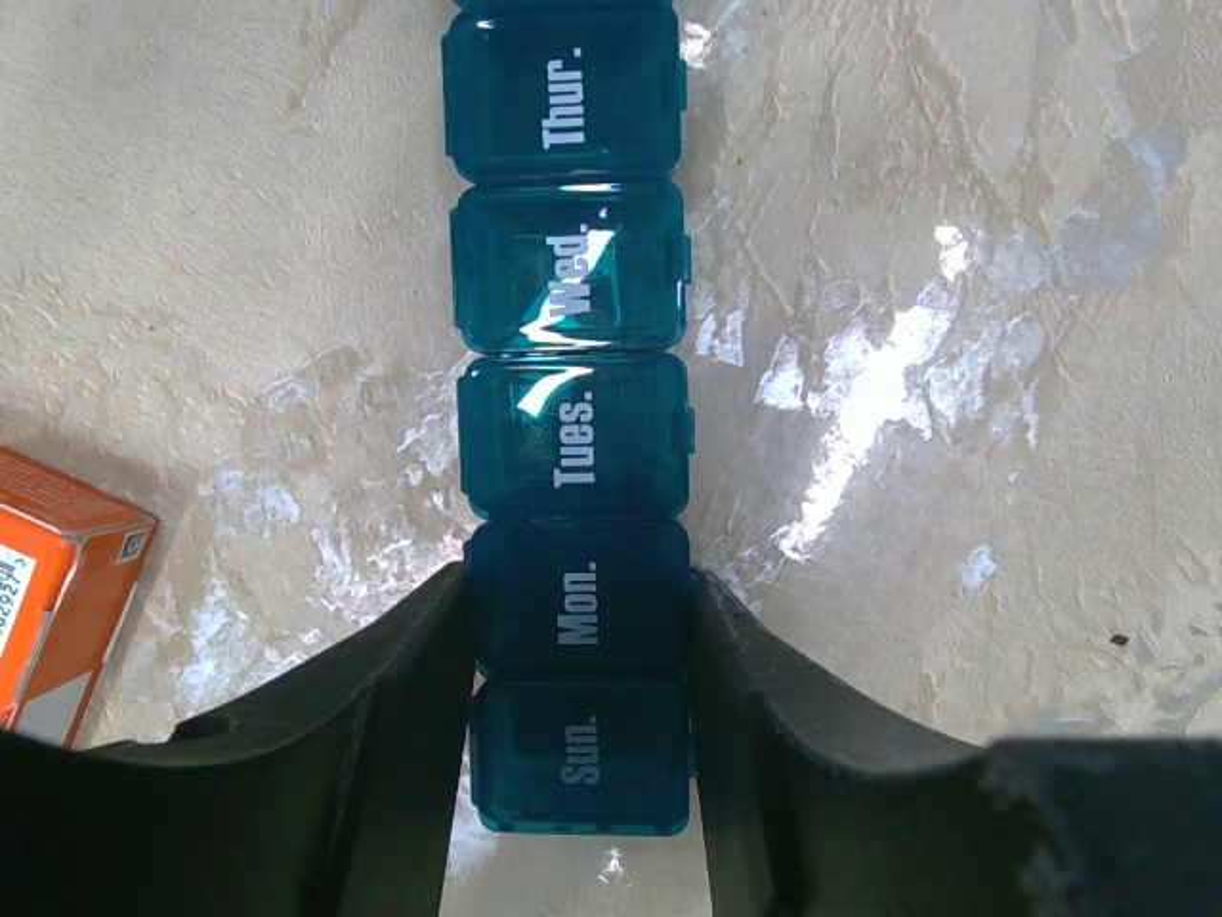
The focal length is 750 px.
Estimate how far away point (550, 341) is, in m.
0.13
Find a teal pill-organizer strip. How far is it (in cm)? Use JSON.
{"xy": [569, 266], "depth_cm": 12.5}
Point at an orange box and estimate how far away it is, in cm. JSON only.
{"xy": [73, 543], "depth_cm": 13.3}
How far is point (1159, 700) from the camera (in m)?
0.15
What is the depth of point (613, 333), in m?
0.13
